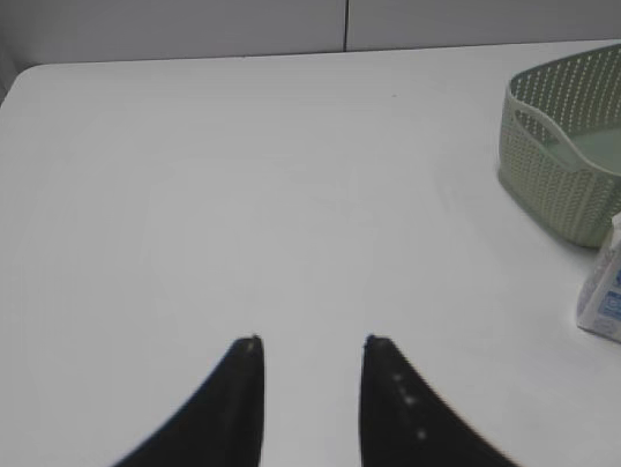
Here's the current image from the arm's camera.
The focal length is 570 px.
**Question:** Determine the additional camera distance of the spot at 118,133 over the spot at 360,223.
**Answer:** 8.4 cm

**Question:** Does the spot at 593,382 or the spot at 24,61 sit farther from the camera?
**Answer:** The spot at 24,61

**Question:** What's the camera depth reading for the spot at 341,22?
**Answer:** 65.8 cm

**Question:** How distant is the spot at 360,223 from the spot at 593,382?
**Answer:** 20.0 cm

**Question:** Tell me the distance from the viewpoint to the spot at 112,91.
**Answer:** 61.0 cm

**Question:** For the log: distance between the spot at 341,22 and the spot at 596,321?
**Answer:** 43.4 cm

